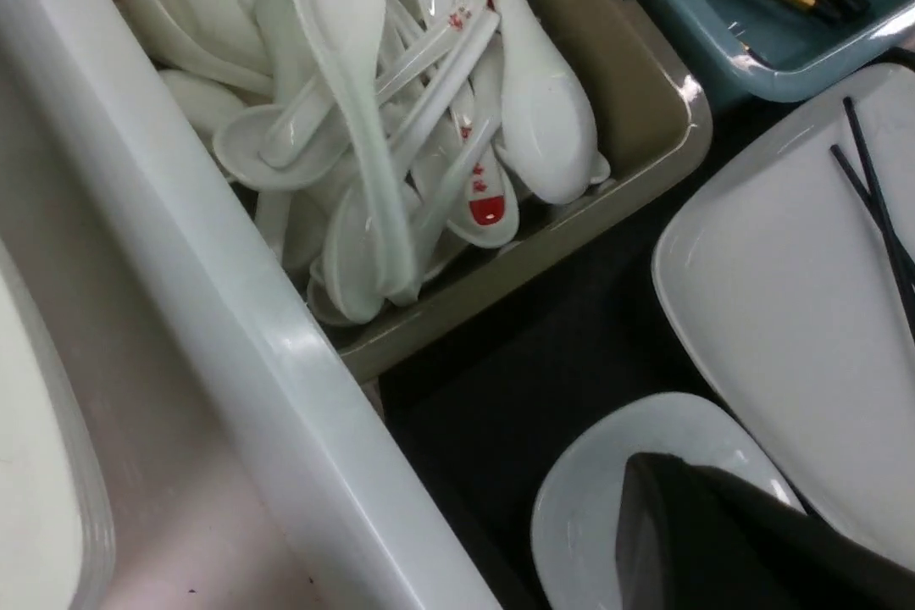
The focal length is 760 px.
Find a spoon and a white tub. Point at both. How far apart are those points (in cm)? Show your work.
Spoon: at (548, 119), depth ≈ 33.0 cm
White tub: at (356, 515), depth ≈ 20.9 cm
Difference in the image plane ≈ 15.8 cm
Depth difference = 33.0 − 20.9 = 12.1 cm
Straight-line distance = √(difference in the image plane² + depth difference²) = √(15.8² + 12.1²) = 19.9 cm
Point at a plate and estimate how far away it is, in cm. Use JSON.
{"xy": [673, 424], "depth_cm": 36.1}
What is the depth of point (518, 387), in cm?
37.3
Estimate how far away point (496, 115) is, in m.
0.334
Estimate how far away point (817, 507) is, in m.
0.378
